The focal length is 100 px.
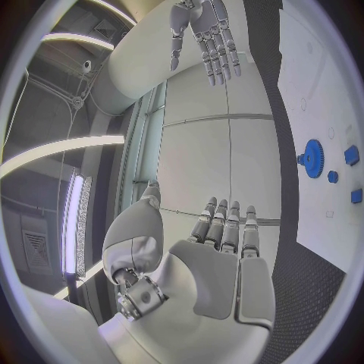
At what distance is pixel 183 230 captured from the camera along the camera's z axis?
100.3 centimetres

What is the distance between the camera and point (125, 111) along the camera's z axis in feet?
5.95

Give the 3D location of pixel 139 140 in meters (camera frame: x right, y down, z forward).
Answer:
(-0.873, -0.673, 1.889)

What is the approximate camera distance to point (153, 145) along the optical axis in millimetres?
1792

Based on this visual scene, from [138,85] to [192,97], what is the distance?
0.86 metres

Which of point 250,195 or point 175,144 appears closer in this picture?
point 250,195

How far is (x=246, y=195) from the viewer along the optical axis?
85.3 cm

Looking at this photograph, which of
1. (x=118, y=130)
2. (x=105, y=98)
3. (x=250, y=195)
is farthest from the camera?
(x=118, y=130)

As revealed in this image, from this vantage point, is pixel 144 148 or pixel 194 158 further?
pixel 144 148

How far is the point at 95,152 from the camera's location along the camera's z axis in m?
1.20

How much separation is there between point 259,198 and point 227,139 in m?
0.58

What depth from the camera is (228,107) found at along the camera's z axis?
41.80 inches

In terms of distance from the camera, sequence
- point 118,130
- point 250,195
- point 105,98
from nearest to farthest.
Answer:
point 250,195 < point 105,98 < point 118,130

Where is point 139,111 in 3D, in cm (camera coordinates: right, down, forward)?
(-94.3, -121.9, 186.9)

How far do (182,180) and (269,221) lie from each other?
95.5cm

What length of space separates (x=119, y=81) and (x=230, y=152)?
1.69 metres

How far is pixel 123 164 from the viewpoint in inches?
60.09

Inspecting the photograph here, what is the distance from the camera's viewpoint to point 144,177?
1715 millimetres

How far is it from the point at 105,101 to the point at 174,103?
3.852 ft

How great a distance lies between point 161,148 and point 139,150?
31.58 inches

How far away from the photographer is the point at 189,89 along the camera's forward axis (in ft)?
4.50

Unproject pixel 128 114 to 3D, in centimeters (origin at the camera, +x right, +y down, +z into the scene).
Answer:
(-111.4, -111.3, 173.6)
